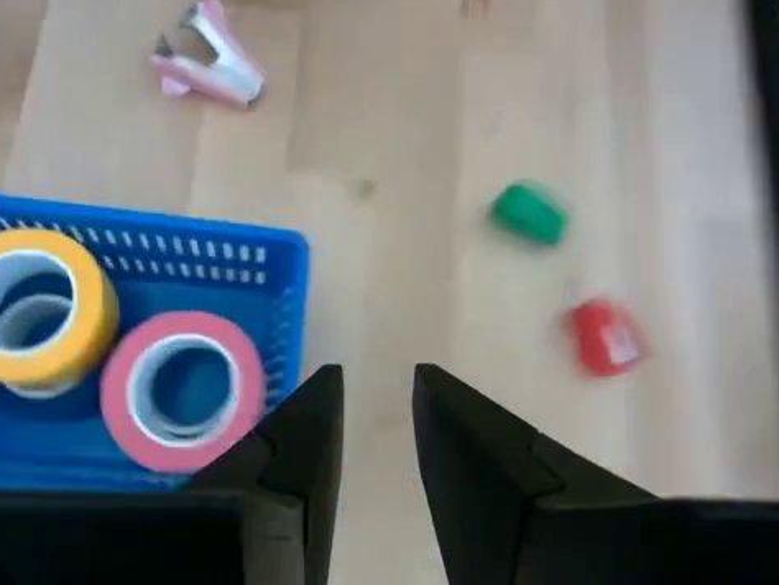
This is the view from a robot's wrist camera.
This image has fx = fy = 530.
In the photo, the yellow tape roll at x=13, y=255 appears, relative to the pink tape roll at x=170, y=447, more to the left.
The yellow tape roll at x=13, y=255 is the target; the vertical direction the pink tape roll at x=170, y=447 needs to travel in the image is up.
